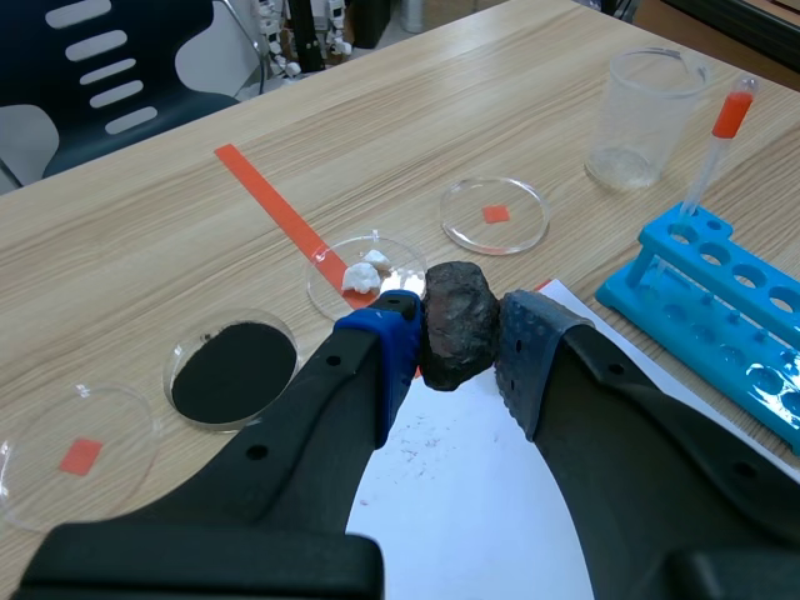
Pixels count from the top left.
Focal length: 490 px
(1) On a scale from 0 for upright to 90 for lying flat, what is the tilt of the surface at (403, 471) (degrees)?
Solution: 90
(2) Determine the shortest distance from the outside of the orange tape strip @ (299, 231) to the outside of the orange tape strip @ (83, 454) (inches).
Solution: 7
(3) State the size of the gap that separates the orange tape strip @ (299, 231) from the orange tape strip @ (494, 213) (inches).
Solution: 5
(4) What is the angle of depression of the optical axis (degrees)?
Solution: 52
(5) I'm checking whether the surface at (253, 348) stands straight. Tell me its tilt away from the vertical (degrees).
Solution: 88
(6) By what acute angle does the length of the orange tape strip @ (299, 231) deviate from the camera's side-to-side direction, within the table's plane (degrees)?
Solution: 53
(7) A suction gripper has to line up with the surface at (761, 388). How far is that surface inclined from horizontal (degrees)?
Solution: 2
